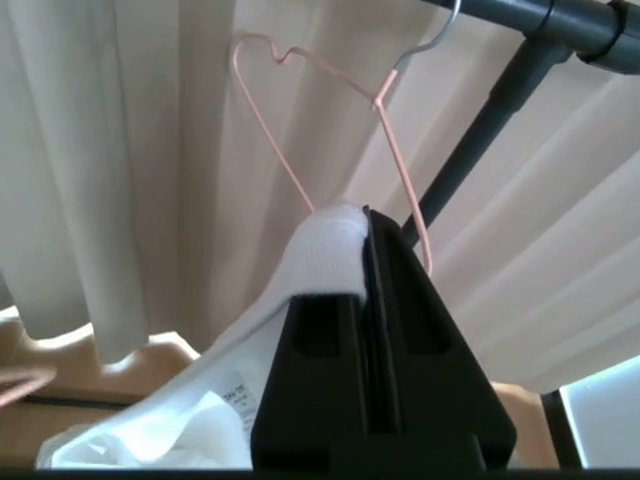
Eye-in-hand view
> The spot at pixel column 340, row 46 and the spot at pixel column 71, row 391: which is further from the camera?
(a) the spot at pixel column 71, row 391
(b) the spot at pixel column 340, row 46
(a) the spot at pixel column 71, row 391
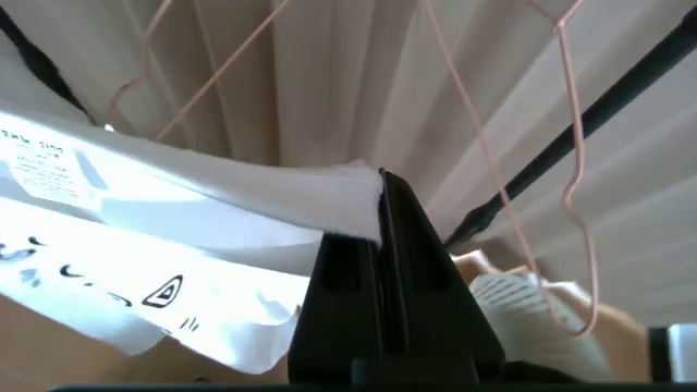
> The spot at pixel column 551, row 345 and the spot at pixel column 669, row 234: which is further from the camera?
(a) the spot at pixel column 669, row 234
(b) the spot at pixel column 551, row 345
(b) the spot at pixel column 551, row 345
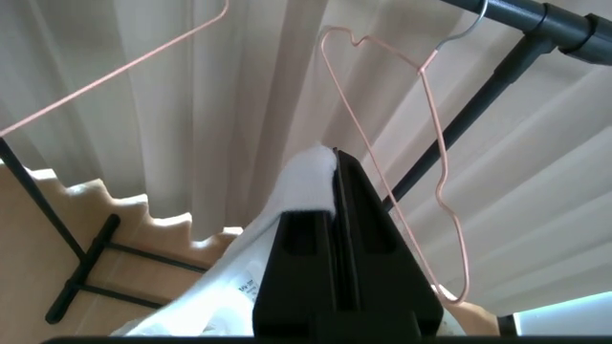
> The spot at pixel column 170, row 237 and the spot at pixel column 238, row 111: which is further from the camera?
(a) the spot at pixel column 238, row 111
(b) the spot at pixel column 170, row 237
(b) the spot at pixel column 170, row 237
